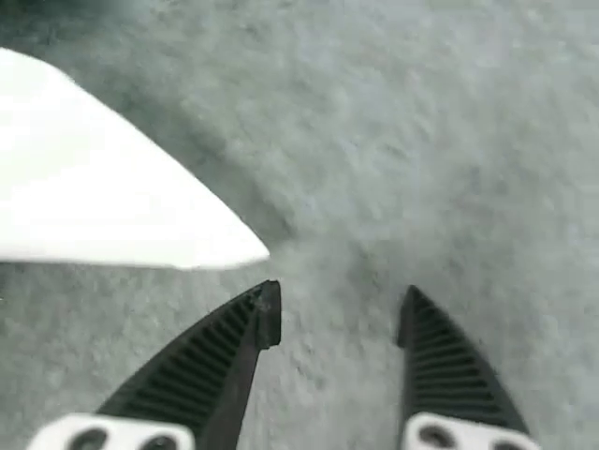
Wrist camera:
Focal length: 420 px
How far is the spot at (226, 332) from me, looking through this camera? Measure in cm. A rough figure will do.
Approximately 11 centimetres.
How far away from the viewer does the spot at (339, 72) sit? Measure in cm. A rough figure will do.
It's 19 centimetres away.
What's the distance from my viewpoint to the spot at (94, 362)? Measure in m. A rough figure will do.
Roughly 0.19 metres from the viewpoint.
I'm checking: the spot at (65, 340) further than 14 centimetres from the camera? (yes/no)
yes
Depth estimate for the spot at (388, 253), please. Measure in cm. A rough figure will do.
The spot at (388, 253) sits about 21 centimetres away.
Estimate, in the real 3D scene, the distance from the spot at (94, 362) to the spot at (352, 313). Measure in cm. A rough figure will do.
roughly 12 centimetres
